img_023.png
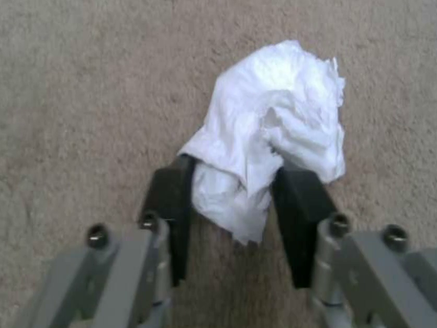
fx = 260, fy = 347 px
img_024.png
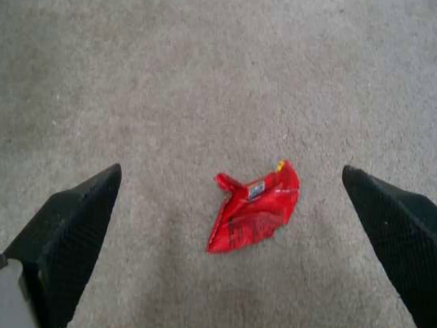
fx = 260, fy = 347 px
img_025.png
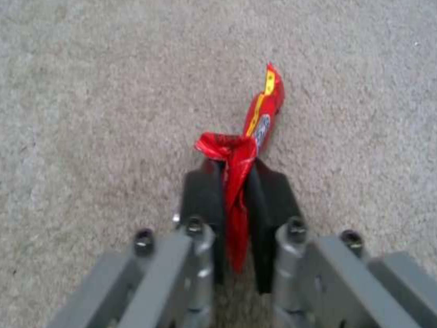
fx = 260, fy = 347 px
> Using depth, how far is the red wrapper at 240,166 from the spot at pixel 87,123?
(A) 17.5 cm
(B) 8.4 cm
B
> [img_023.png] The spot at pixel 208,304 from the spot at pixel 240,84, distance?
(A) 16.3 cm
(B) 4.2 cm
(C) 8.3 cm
C
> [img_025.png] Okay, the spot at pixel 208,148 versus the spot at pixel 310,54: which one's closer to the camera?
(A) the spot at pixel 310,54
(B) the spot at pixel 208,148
B
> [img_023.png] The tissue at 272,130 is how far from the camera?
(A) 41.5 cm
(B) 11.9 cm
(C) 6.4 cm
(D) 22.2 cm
B
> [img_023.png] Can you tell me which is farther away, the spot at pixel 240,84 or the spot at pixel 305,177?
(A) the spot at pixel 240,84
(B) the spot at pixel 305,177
A
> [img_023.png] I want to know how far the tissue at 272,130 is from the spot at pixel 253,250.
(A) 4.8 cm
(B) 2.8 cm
A
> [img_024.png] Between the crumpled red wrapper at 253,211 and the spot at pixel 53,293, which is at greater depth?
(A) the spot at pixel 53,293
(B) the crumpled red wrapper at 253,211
B
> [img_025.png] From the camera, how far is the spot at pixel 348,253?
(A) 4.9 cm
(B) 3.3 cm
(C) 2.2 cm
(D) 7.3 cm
D
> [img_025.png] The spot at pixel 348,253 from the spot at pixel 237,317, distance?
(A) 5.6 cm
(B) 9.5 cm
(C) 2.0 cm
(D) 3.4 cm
A
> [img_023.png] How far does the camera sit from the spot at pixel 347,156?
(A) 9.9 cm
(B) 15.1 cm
B
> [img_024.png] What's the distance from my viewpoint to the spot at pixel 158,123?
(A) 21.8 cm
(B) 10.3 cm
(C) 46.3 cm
A
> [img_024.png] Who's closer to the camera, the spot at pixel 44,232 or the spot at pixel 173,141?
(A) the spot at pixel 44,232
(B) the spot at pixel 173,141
A
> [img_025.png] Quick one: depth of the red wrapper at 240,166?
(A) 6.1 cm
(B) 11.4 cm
B
